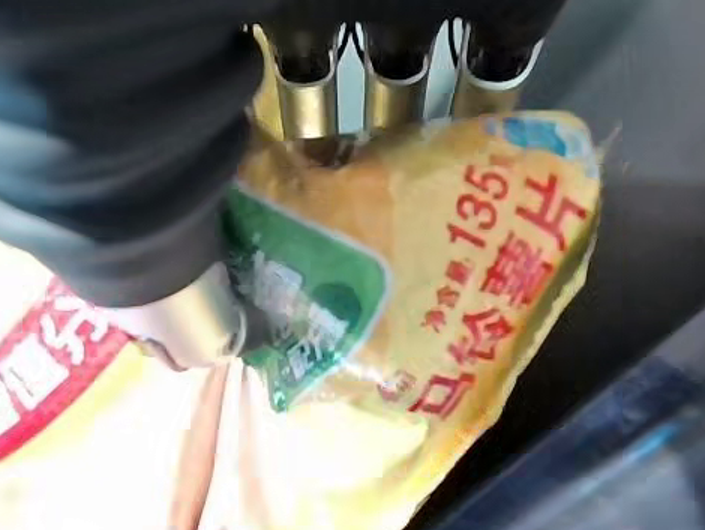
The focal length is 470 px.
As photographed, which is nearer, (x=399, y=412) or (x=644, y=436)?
(x=399, y=412)

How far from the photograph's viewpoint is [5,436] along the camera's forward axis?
10.5cm

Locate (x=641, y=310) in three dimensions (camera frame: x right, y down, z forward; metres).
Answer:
(0.088, 0.014, 0.154)

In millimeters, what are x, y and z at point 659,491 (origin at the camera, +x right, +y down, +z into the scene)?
(73, 54, 118)

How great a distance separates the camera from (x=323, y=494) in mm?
90

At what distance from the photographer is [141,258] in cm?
6.0

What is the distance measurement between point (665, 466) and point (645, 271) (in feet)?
0.20

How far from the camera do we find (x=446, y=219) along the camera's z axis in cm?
8.8

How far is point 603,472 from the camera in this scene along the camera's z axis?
12.0cm

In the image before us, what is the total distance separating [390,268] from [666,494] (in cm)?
9.3

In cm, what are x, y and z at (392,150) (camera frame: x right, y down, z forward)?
(0.7, -2.2, 9.3)

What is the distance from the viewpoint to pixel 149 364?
10.5cm

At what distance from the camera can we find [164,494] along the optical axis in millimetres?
105

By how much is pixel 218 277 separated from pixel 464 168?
0.05 metres

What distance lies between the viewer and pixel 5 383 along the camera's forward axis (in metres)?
0.10

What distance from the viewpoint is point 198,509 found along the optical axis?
10.5 cm

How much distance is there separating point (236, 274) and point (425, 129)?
0.158 feet

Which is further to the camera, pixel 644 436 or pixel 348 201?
pixel 644 436
